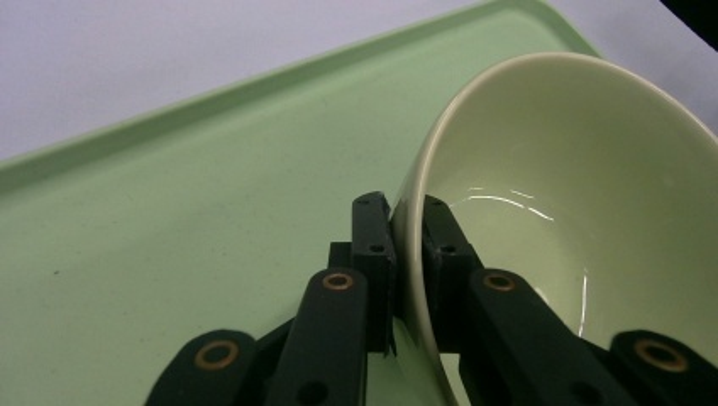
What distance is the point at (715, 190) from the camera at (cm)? roughly 12.0 centimetres
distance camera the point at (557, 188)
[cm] roughly 16.5 centimetres
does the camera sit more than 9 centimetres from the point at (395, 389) yep
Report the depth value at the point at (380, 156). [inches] roughly 6.8 inches
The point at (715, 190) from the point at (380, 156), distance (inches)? roughly 4.7 inches
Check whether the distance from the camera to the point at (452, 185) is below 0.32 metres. yep
